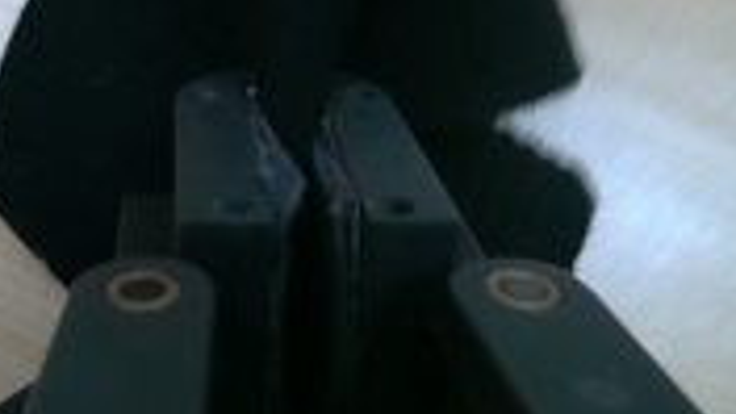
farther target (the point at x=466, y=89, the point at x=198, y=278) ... The point at x=466, y=89.
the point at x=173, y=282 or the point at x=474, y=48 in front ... The point at x=173, y=282.
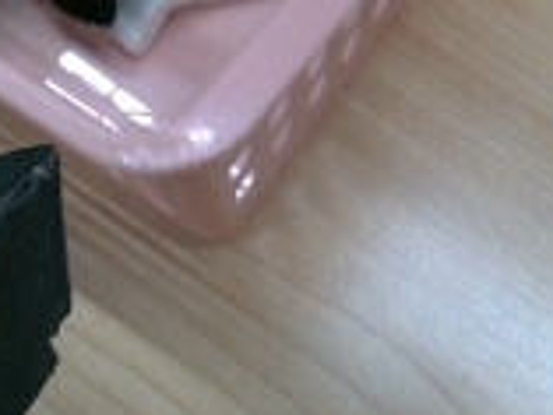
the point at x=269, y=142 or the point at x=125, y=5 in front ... The point at x=269, y=142.
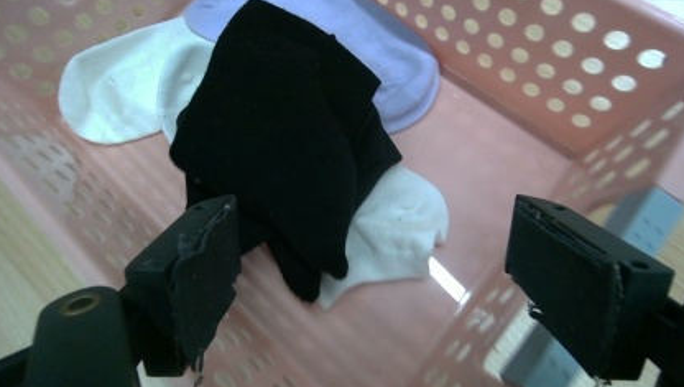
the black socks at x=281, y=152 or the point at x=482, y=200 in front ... The black socks at x=281, y=152.
